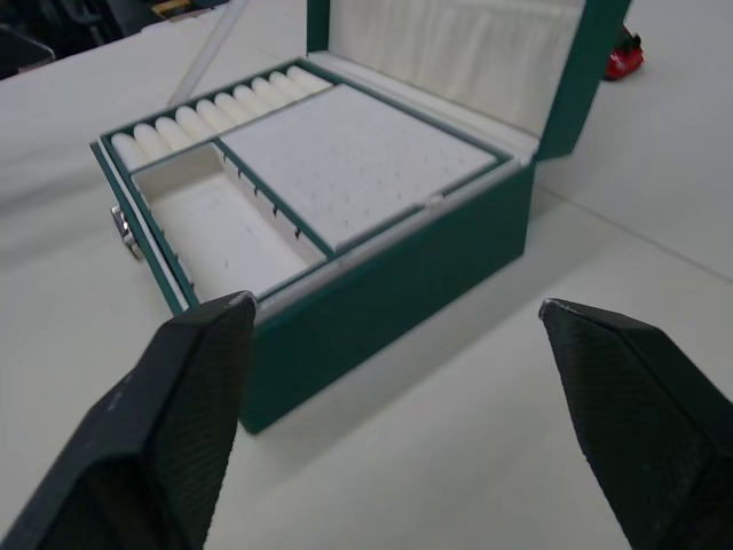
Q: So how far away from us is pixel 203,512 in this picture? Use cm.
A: 7.0 centimeters
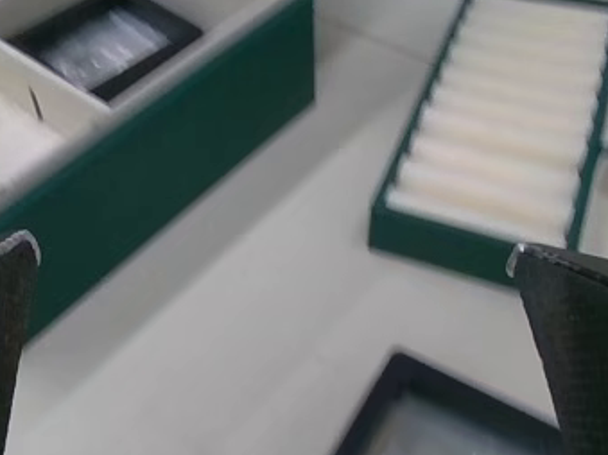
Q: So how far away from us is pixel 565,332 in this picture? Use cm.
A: 9.4 centimeters
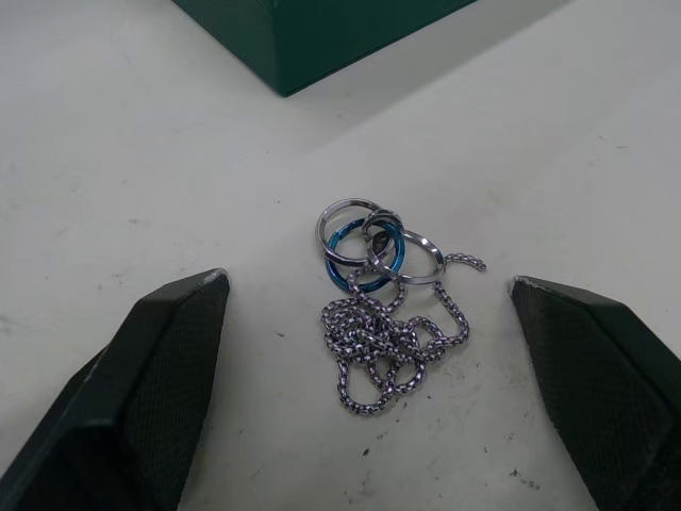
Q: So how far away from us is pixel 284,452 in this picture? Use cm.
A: 8.2 centimeters
